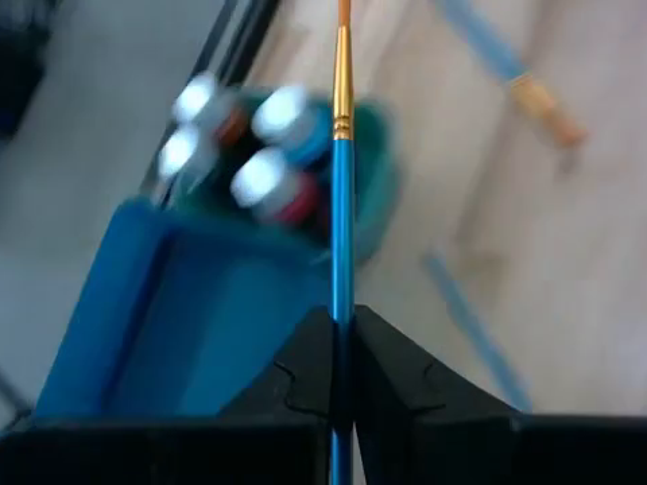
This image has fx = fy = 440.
- the spot at (x=202, y=99) distance to camera: 27.7 cm
- the spot at (x=255, y=213) distance from lens: 24.8 cm
- the spot at (x=407, y=31) distance to camera: 34.8 cm
